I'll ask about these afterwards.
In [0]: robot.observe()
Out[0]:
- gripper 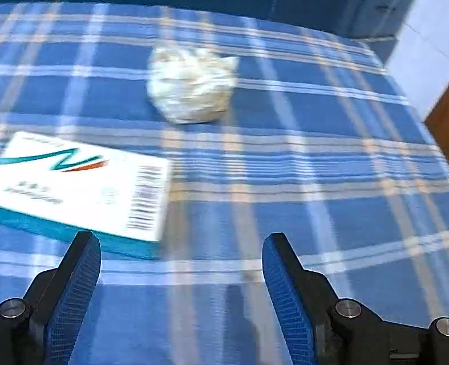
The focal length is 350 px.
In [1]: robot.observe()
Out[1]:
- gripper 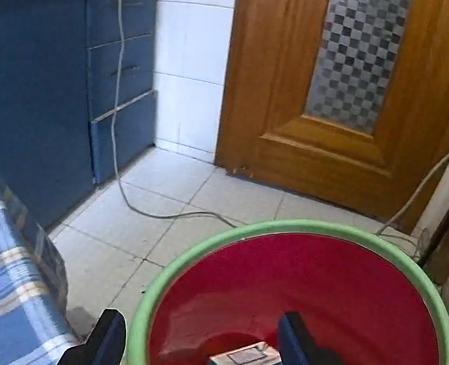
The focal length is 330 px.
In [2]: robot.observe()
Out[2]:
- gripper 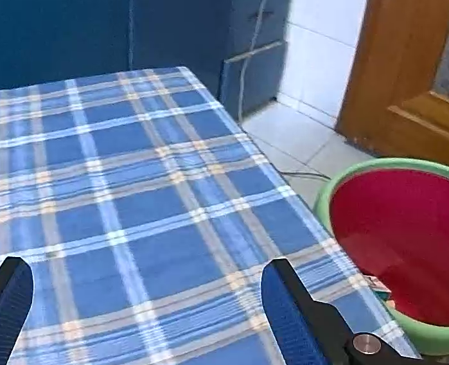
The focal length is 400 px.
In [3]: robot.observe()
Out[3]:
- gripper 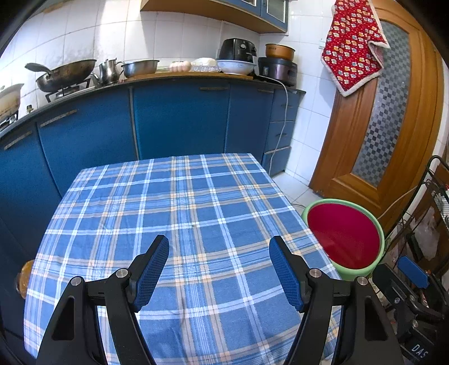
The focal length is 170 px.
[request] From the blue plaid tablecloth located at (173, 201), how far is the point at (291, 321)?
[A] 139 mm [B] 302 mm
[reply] [B]
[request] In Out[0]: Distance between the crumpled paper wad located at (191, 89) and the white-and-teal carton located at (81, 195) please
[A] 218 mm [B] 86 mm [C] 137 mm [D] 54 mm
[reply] [B]
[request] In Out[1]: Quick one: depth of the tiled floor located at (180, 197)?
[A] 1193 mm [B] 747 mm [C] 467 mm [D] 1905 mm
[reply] [A]
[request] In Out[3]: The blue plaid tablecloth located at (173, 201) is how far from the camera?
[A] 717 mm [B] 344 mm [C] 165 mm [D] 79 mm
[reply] [B]
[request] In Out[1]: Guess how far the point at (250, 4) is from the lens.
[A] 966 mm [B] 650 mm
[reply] [A]
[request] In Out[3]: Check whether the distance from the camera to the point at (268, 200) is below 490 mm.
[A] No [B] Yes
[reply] [B]
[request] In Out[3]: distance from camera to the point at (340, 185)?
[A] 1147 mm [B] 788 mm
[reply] [A]
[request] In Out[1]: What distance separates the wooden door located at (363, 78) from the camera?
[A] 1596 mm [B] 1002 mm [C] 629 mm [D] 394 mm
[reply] [B]
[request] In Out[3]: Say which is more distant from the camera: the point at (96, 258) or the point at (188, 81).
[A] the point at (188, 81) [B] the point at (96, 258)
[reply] [A]
